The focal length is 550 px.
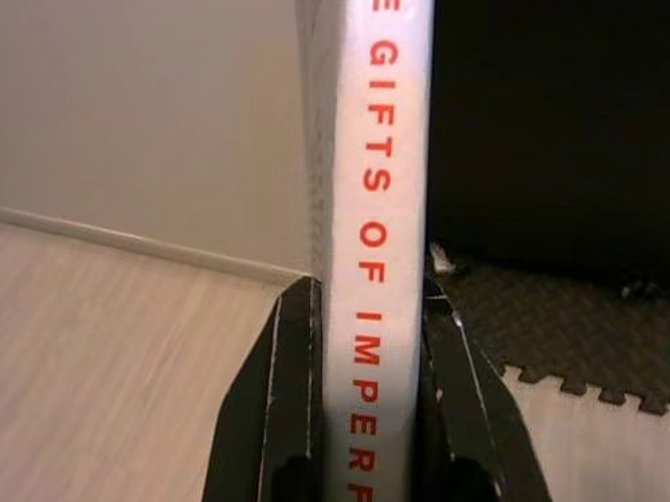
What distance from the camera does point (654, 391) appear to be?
813 millimetres

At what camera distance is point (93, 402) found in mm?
855

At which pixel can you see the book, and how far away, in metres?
(369, 159), 0.068 metres

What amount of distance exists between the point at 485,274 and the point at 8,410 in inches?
31.60

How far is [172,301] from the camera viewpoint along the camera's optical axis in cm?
96.5

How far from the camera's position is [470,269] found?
0.928m

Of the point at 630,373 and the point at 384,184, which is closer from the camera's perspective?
the point at 384,184

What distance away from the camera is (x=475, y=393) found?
0.068m

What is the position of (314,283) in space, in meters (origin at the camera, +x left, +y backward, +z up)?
(0.003, -0.085, -0.005)

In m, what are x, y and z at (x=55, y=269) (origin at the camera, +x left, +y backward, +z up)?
(0.537, -1.035, -0.035)

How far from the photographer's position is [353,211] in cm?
6.8

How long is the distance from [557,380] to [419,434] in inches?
33.30

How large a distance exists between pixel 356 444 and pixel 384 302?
18 mm

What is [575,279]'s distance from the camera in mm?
920

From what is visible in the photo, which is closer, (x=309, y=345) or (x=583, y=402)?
(x=309, y=345)

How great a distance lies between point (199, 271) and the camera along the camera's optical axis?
3.299ft
